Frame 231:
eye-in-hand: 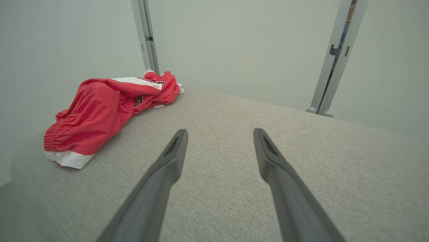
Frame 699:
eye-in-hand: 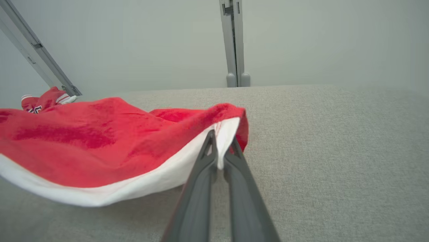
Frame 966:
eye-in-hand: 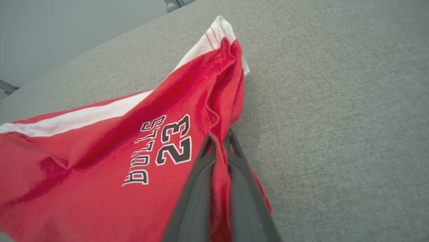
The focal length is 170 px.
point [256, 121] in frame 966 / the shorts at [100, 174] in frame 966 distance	13.8 cm.
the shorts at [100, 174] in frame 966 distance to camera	13.5 cm.
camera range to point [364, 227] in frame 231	18.2 cm.
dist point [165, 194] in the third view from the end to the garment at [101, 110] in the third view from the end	30.6 cm.
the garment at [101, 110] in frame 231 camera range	30.7 cm.
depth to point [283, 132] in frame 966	13.1 cm.
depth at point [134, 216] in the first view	5.7 cm.
